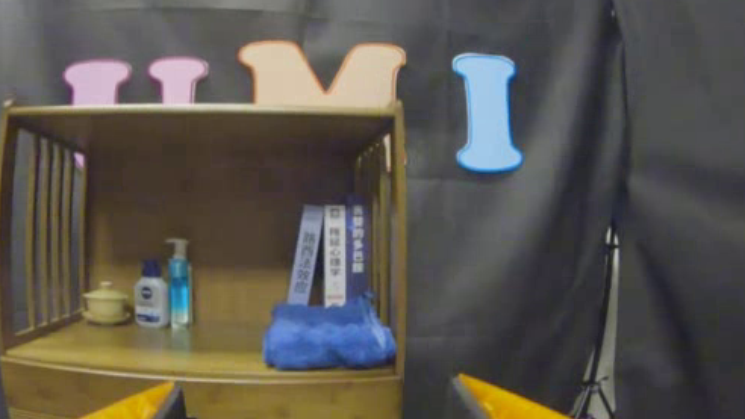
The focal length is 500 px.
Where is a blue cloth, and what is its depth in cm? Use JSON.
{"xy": [324, 336], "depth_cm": 63.9}
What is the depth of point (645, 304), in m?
1.086
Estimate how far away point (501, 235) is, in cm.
109.8
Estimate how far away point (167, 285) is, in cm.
90.5
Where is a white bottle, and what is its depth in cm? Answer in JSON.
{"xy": [149, 291], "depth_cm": 88.5}
